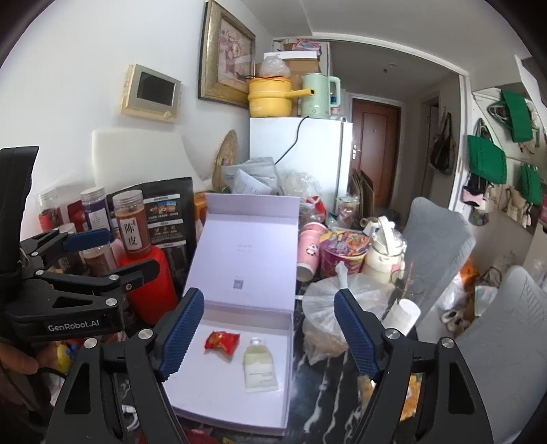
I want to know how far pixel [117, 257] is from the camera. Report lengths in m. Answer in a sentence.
From the lens, pixel [117, 257] is about 0.339 m away.
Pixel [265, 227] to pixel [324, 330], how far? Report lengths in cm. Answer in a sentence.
Measured in 3D, the distance from pixel [265, 227] to pixel [324, 330] is 26.6 cm.
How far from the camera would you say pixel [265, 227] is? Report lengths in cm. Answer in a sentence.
Pixel [265, 227] sits 48.3 cm from the camera.
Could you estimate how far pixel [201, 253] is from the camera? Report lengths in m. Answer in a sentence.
From where the picture was taken, pixel [201, 253] is about 0.447 m away.
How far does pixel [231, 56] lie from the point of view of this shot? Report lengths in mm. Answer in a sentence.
The camera sees pixel [231, 56] at a depth of 704 mm.
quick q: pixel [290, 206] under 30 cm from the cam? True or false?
False.
